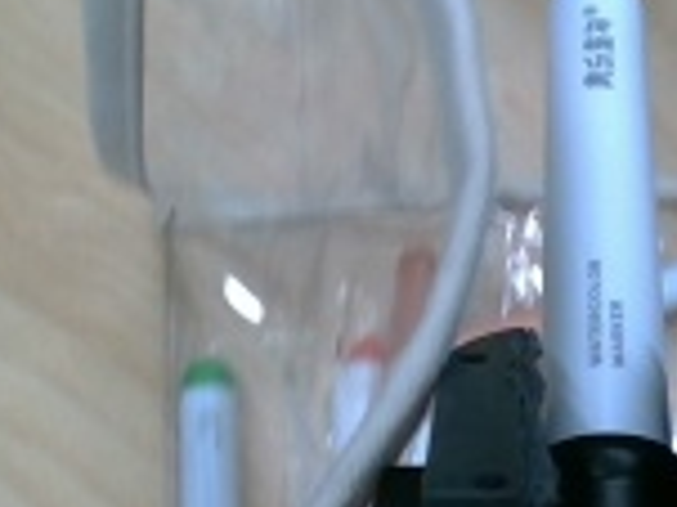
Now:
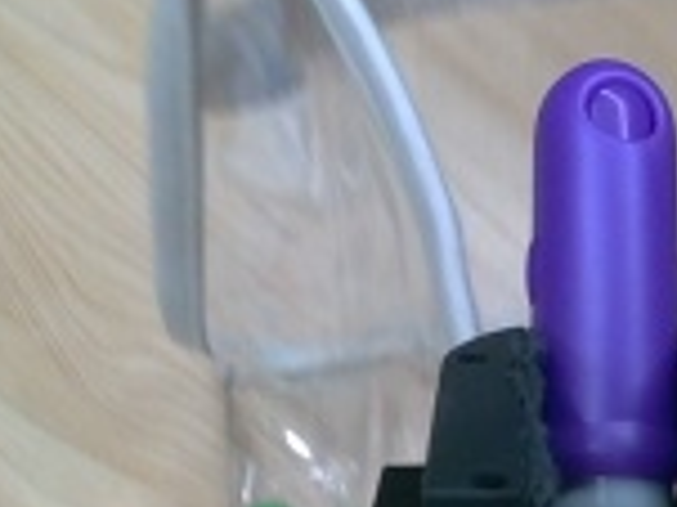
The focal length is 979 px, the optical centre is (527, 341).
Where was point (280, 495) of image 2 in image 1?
[221, 354]
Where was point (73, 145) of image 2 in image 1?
out of view
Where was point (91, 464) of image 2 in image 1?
[16, 308]
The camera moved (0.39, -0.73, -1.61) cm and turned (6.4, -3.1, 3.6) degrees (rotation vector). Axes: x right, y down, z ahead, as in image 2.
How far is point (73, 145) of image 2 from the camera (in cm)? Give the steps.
Same point in image 1: out of view, so can't triangulate
Depth by eye ≈ 36.0 cm
